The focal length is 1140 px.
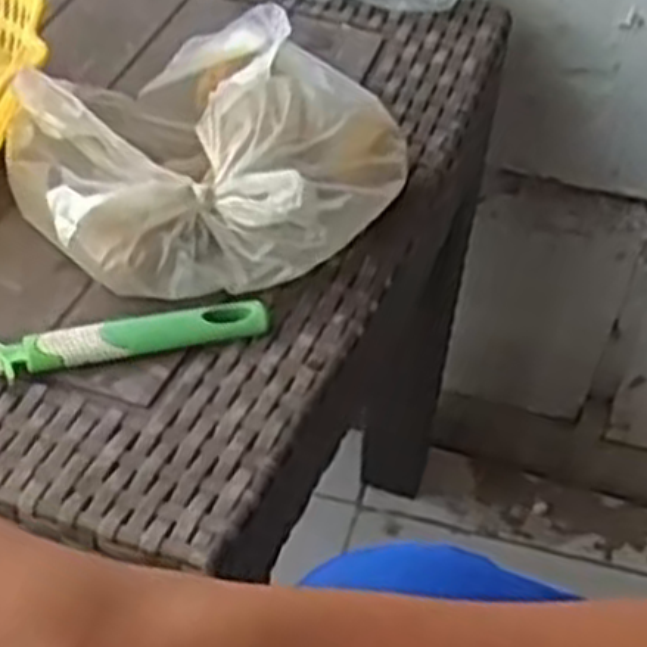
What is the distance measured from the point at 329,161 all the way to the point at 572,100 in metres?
0.340

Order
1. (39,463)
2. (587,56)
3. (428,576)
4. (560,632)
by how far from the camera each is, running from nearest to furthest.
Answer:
(560,632) → (428,576) → (39,463) → (587,56)

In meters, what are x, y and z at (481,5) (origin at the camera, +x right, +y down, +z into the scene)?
(0.094, -0.192, 0.738)

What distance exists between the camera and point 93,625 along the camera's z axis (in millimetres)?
258

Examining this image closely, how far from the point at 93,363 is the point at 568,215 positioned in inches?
19.61

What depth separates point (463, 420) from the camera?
1043 millimetres

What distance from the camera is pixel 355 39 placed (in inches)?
28.04

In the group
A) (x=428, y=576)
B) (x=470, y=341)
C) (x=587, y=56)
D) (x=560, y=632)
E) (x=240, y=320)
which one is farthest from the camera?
(x=470, y=341)

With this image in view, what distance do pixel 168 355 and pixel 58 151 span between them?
118 mm

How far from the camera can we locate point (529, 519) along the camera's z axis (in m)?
1.011

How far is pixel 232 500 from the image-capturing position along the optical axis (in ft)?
1.505

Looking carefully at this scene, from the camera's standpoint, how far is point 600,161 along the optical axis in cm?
85.9

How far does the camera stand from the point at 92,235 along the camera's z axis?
1.707 feet

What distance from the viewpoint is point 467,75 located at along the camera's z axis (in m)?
0.689

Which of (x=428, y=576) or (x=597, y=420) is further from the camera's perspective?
(x=597, y=420)

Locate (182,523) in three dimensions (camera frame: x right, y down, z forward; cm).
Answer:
(-5.7, 8.0, 45.0)

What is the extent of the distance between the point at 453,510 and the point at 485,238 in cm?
24.7

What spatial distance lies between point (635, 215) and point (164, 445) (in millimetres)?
519

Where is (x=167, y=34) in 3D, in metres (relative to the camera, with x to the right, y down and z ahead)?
(-0.095, -0.173, 0.703)

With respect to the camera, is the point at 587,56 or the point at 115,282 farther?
the point at 587,56

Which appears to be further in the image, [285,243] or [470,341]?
[470,341]

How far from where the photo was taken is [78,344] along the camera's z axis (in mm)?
500

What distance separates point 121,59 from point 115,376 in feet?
0.888
